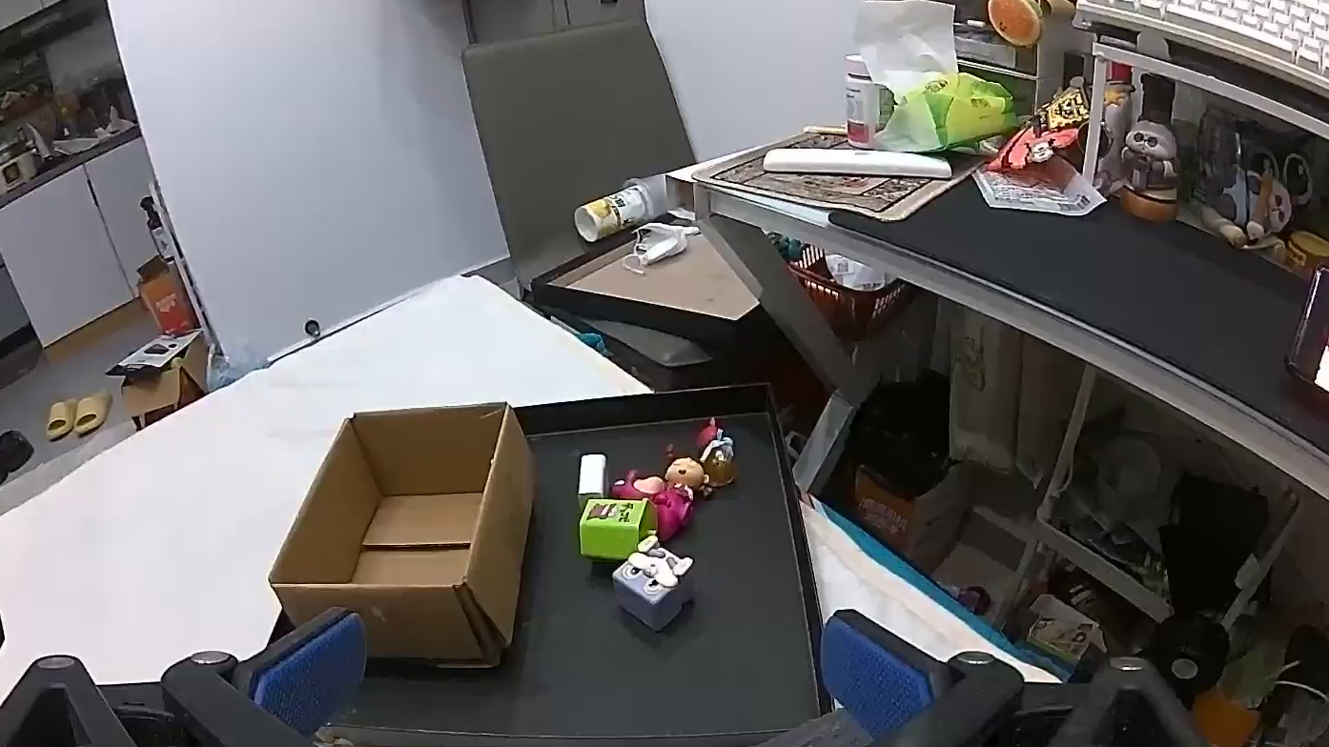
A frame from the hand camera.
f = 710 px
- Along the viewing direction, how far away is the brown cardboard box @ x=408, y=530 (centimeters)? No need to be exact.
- about 59 centimeters
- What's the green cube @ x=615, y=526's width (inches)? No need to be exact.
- about 2 inches
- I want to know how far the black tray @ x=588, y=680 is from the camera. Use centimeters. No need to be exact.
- about 46 centimeters
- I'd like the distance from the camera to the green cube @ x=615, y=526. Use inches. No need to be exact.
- about 20 inches
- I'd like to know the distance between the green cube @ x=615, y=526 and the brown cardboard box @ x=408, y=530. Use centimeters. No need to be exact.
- about 19 centimeters
